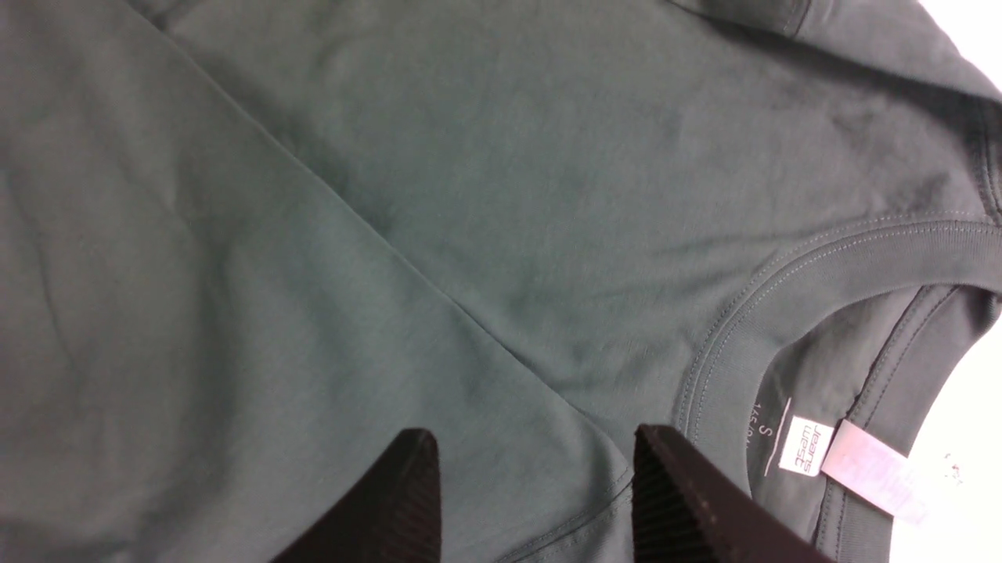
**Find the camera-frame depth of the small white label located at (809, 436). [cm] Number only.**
25.4

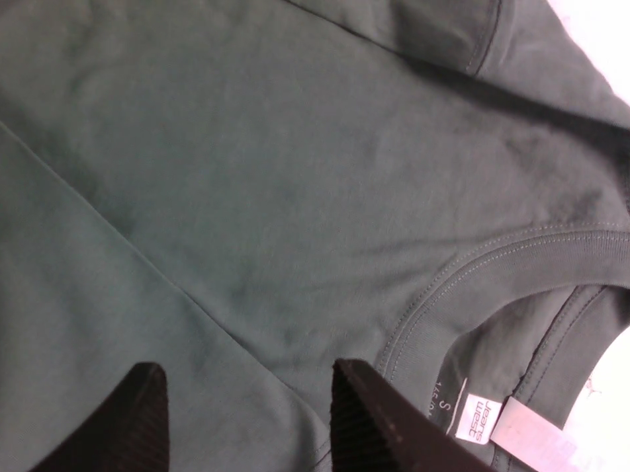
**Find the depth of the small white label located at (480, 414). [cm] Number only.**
25.5

